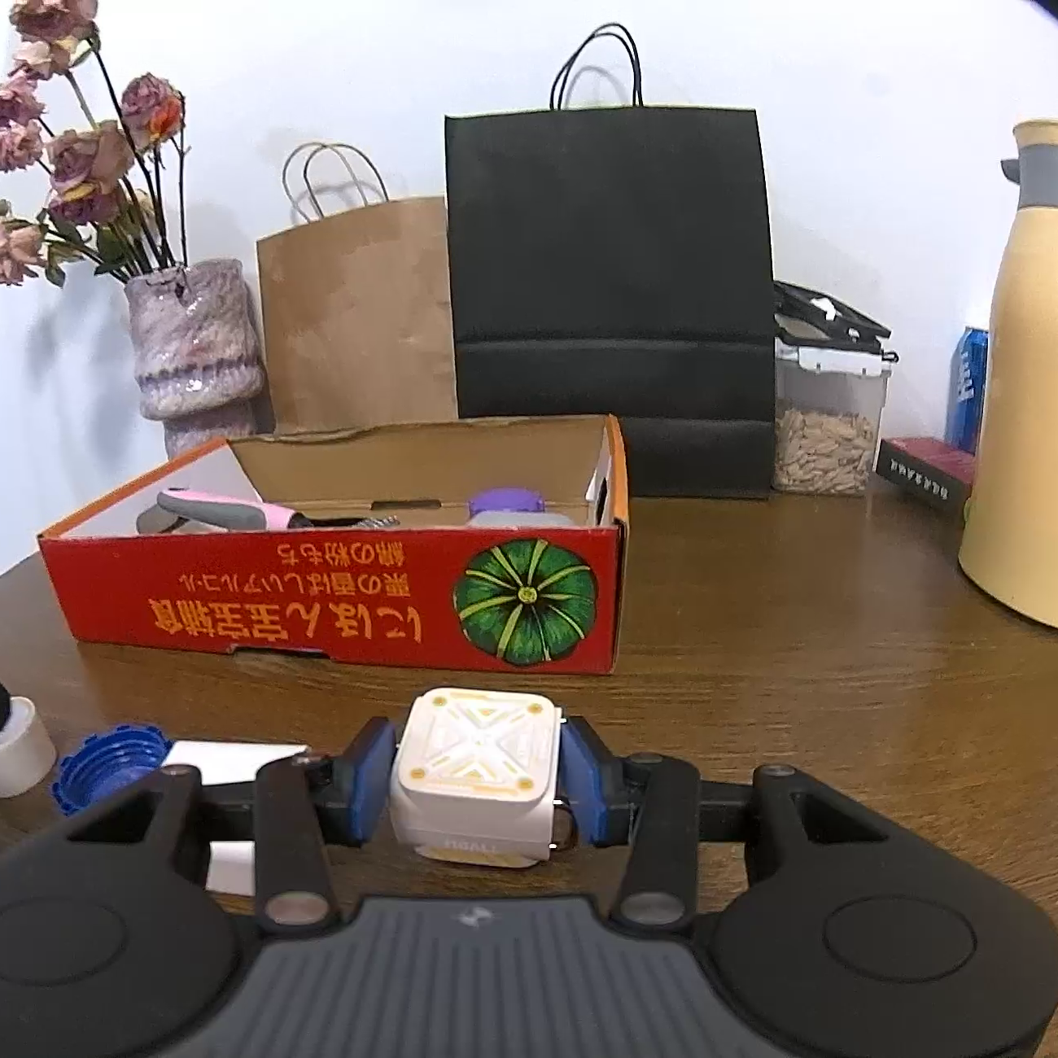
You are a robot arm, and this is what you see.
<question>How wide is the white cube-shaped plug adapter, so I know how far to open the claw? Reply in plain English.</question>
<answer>Looks like 3.5 cm.</answer>
